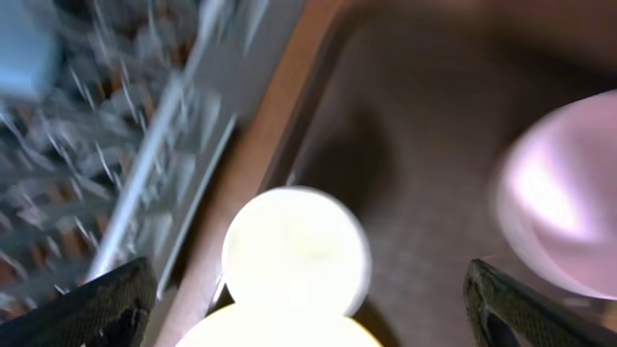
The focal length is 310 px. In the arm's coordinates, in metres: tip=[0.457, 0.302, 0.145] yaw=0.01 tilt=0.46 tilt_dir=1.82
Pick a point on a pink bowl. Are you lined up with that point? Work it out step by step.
Pink bowl: at (558, 206)
Where the gripper would land: (329, 220)
Offset right in the picture: about 0.164 m
Offset up in the picture: about 0.014 m
Picture right, in the arm's axes = (cos(yaw), sin(yaw)) = (cos(0.01), sin(0.01)) = (1.000, 0.010)
Picture up, in the arm's axes = (-sin(yaw), cos(yaw)) = (-0.010, 1.000)
Move = offset right * picture right + offset up * picture up = 0.164 * (1.000, 0.010) + 0.014 * (-0.010, 1.000) = (0.164, 0.016) m
Goal = tip + move = (0.457, 0.302) + (0.164, 0.016) = (0.621, 0.318) m
Distance to move = sqrt(0.164^2 + 0.016^2) = 0.165 m
Lined up (within 0.02 m)? 0.165 >= 0.02, so no
